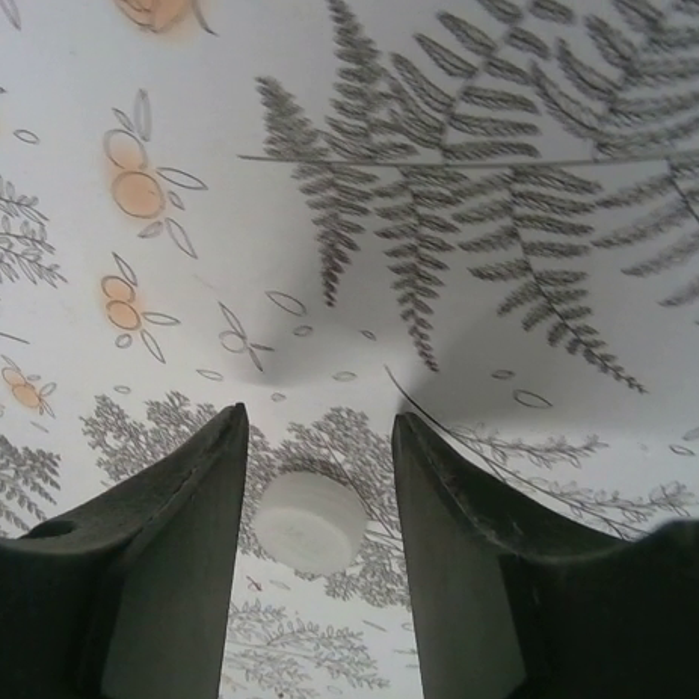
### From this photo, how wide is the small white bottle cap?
approximately 31 mm

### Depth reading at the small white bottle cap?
approximately 166 mm

